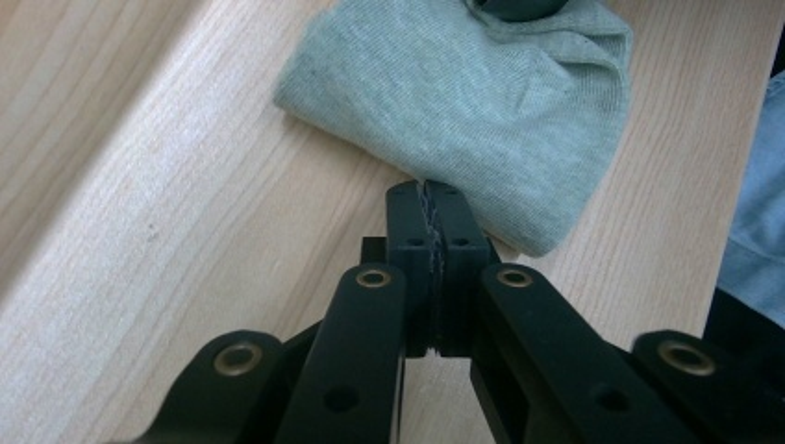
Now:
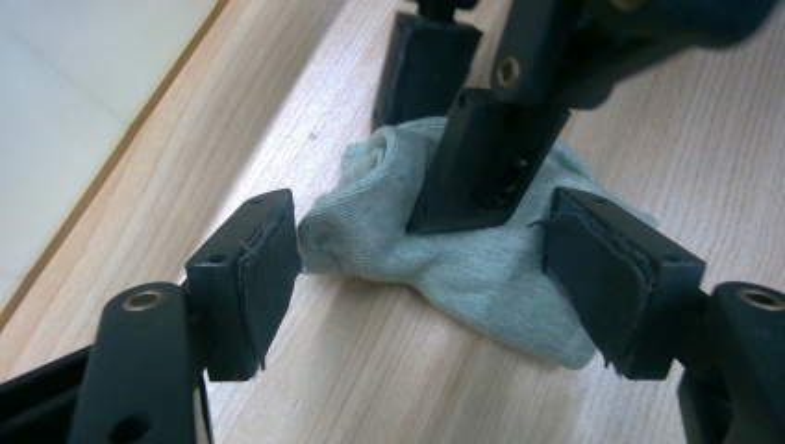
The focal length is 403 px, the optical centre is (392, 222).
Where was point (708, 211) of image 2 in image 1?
[662, 98]
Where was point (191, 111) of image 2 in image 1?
out of view
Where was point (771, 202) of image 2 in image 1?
[709, 95]
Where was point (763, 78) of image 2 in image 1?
out of view
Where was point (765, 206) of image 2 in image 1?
[705, 98]
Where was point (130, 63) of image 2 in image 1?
out of view
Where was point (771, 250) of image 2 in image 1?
[706, 136]
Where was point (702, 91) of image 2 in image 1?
out of view
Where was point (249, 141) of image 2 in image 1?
out of view
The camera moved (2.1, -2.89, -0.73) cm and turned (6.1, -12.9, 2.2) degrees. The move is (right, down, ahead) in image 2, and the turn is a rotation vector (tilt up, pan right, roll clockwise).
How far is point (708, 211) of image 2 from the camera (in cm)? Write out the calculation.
Same point in image 1: (662, 98)
Lens distortion: small
Corrected for the turn = (662, 98) rotated by (-6.1, 12.9, -2.2) degrees = (802, 110)
Shift in y = 110 - 211 = -101 px
Pixels from centre = 110 - 222 = -112 px
Depth = (focal length · move down - pixels from centre · move ahead) / shift = (403 · (-2.89) - (-112) · (-0.73)) / (-101) = (-1164.67 - 81.76) / (-101) = -1246.43 / (-101) = 12.3 cm
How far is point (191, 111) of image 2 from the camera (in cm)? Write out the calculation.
Same point in image 1: out of view, so can't triangulate
Estimated depth ≈ 14.2 cm
